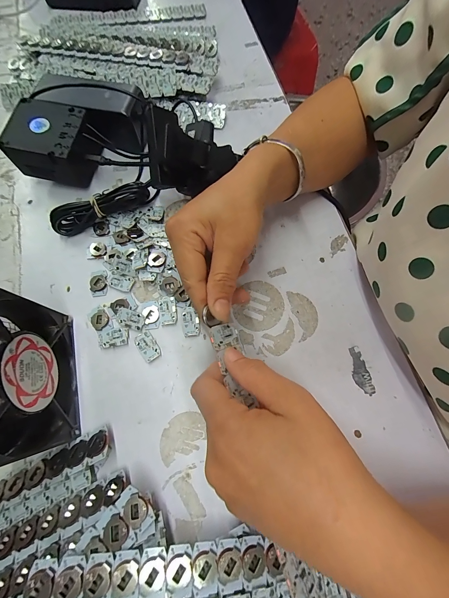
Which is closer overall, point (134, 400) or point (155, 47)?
point (134, 400)

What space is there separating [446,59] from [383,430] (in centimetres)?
30.0

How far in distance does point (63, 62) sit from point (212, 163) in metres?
0.310

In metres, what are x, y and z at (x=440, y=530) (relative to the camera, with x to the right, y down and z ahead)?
(0.112, 0.120, 0.135)

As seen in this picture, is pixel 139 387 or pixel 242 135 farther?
pixel 242 135

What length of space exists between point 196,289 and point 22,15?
0.627m

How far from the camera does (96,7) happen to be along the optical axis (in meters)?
0.438

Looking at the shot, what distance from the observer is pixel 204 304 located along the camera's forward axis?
0.658 feet

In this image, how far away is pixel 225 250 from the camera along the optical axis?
19.6 centimetres

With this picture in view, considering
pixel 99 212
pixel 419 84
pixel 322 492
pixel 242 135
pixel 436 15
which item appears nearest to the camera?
pixel 322 492

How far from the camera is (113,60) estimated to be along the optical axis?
1.179 feet

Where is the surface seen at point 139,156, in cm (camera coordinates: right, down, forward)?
(-10.5, -17.7, 32.4)

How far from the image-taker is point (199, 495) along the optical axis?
8.90 inches

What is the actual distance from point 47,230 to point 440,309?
39.9 cm

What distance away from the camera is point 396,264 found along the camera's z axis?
0.205m

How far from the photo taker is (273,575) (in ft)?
0.626

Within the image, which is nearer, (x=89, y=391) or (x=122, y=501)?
(x=122, y=501)

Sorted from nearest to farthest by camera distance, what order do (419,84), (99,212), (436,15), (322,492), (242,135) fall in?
(322,492) < (436,15) < (419,84) < (99,212) < (242,135)

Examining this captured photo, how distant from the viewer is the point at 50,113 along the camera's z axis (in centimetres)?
29.5

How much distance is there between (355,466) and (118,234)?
0.301 metres

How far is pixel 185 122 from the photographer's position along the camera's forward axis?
34.7 centimetres

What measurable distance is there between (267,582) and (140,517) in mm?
103

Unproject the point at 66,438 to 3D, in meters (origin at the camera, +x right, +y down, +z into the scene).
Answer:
(-0.136, 0.120, 0.225)
